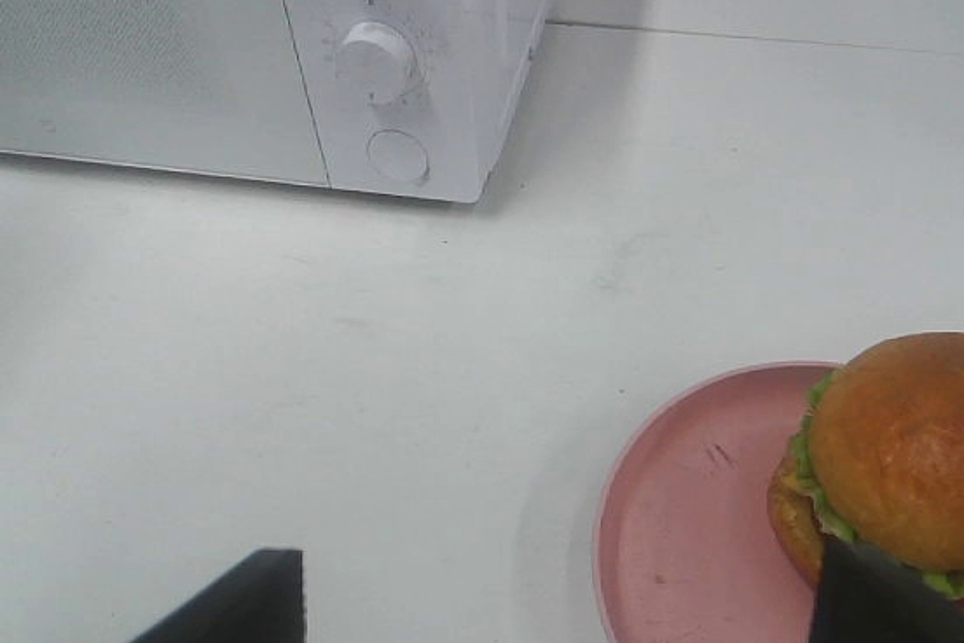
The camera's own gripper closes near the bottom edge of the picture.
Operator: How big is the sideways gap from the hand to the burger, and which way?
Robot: Right by 0.134 metres
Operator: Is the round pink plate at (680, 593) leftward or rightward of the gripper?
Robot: Right
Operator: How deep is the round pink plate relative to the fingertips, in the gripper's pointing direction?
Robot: 0.210 metres
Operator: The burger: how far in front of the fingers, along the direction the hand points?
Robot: 0.158 metres
